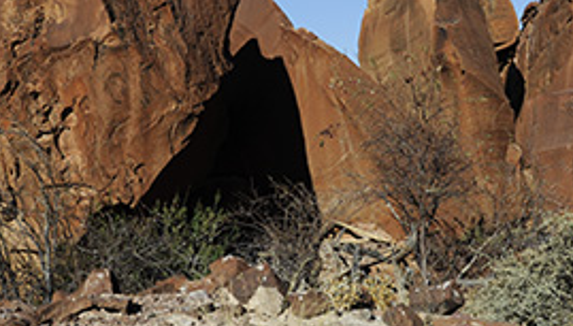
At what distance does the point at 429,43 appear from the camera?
46.3ft

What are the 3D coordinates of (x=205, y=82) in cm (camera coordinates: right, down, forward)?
(-115, -116, 1166)

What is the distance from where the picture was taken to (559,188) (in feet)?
45.2

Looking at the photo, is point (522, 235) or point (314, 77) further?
point (314, 77)

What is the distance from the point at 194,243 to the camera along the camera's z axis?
39.2 ft

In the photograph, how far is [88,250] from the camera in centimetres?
990

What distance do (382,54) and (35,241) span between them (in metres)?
7.58

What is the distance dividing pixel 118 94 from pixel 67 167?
118cm

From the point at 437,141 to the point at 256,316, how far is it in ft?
19.3

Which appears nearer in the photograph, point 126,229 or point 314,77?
point 126,229

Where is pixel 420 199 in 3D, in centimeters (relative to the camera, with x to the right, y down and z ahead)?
(192, 51, 1169)

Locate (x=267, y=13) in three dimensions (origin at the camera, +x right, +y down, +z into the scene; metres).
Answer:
(-0.37, -2.91, 15.78)

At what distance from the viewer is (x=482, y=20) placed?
15.4 m

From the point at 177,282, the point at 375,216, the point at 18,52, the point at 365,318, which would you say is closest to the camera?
the point at 365,318

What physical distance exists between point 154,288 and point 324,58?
6146 millimetres

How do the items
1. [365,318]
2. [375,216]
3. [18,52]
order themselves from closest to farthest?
[365,318], [18,52], [375,216]

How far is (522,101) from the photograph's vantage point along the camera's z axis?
1671cm

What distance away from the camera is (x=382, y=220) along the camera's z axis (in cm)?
1307

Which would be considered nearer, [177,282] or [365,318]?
[365,318]

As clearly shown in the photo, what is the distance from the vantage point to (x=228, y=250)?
13.2 meters

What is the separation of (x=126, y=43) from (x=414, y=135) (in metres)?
4.44

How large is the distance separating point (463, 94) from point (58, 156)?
6754 millimetres

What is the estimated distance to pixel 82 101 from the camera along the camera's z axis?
1099 cm
